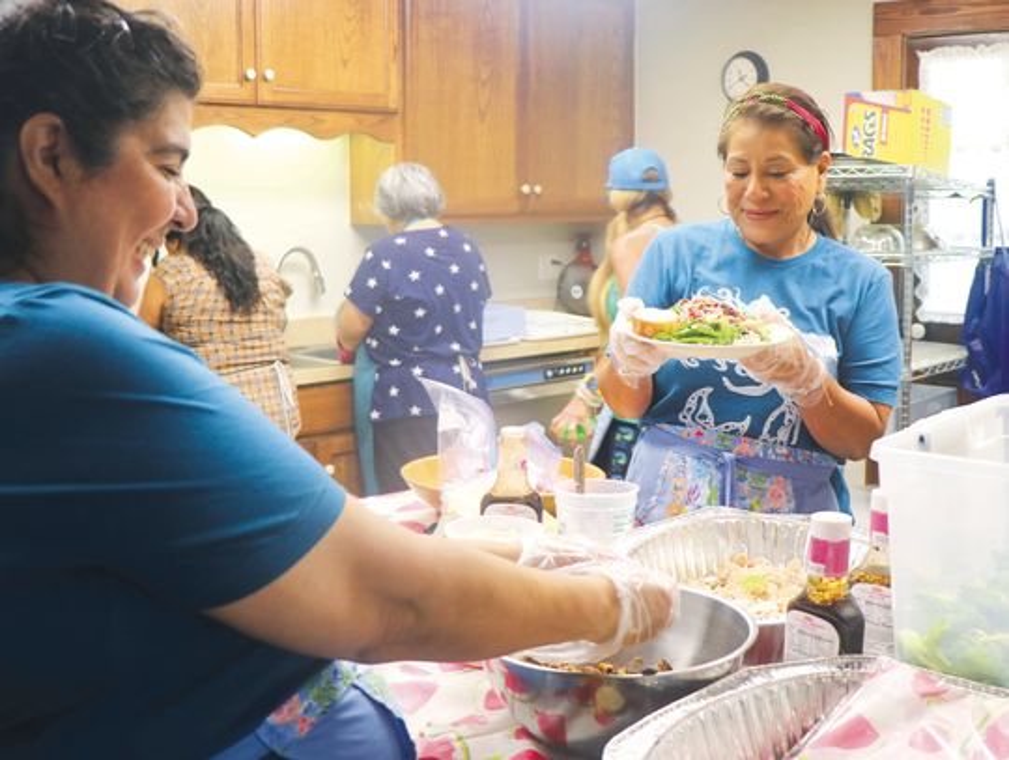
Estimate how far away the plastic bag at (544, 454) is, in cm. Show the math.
Opposite edges: (537, 422), (546, 493)
Physical span ≈ 11.4 cm
Span in the image = √((546 - 537)² + (493 - 422)²) = 72 px
Focal length ≈ 1100 px
Distance from the camera = focal length × physical span / span in the image = 1100 × 11.4 / 72 = 174.2 cm
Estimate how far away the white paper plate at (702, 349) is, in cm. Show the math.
Opposite edges: (636, 340), (792, 334)
Physical span ≈ 24.2 cm
Span in the image = √((792 - 636)² + (340 - 334)²) = 156 px
Distance from the camera = focal length × physical span / span in the image = 1100 × 24.2 / 156 = 170.6 cm
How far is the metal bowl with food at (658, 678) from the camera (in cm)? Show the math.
Opposite edges: (515, 721), (758, 628)
Physical span ≈ 24.1 cm
Span in the image = √((758 - 515)² + (721 - 628)²) = 260 px
Distance from the camera = focal length × physical span / span in the image = 1100 × 24.1 / 260 = 102.0 cm
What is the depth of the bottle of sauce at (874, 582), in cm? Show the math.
Opposite edges: (871, 491), (880, 655)
Physical span ≈ 17.4 cm
Span in the image = √((880 - 871)² + (655 - 491)²) = 164 px
Distance from the camera = focal length × physical span / span in the image = 1100 × 17.4 / 164 = 116.7 cm
